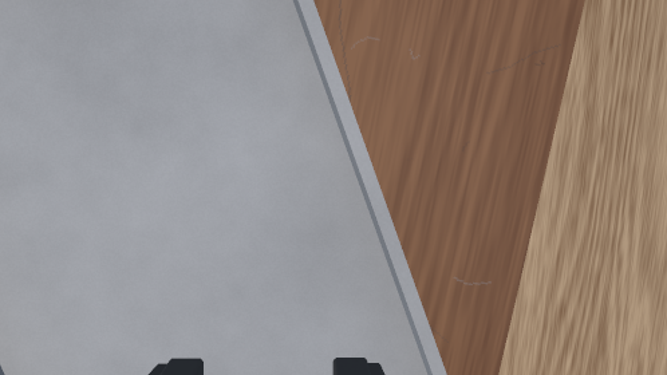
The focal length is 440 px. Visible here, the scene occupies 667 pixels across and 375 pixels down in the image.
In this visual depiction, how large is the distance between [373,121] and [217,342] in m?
0.108

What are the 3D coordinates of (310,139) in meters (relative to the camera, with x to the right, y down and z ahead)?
(-0.009, -0.019, 0.169)

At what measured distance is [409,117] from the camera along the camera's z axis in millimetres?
173

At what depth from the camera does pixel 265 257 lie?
0.174m

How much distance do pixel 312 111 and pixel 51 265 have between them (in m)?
0.119

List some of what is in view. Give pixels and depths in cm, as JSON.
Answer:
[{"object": "tray", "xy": [133, 177], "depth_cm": 16.7}]

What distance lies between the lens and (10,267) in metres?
0.168

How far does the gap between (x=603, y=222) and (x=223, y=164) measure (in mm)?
156

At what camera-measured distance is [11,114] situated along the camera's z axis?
162 mm

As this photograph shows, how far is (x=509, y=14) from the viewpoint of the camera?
0.171 meters

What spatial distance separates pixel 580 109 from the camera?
6.99 inches

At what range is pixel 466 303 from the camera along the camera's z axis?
0.184m

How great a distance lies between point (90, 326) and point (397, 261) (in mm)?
124

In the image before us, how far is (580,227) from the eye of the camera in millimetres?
183

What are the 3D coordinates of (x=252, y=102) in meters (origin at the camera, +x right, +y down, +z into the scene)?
(-0.031, -0.033, 0.166)
